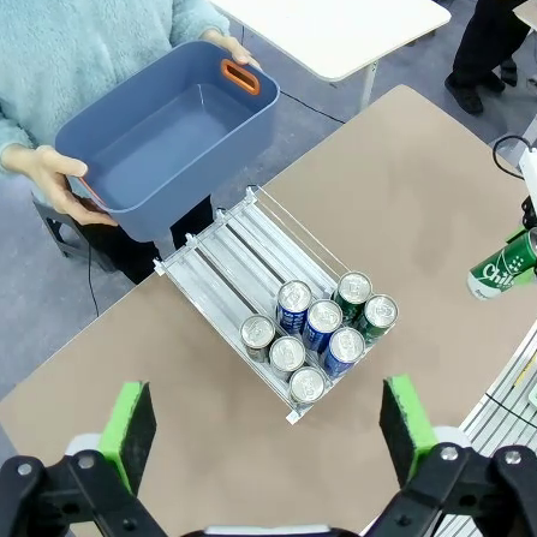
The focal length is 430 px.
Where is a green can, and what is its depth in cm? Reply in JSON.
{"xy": [353, 291], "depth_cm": 63.3}
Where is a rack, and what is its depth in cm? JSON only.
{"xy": [231, 269], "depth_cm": 79.5}
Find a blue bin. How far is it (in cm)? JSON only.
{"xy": [190, 119], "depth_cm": 67.3}
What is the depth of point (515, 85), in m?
2.304
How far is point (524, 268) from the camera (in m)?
0.473
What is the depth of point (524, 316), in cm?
75.9
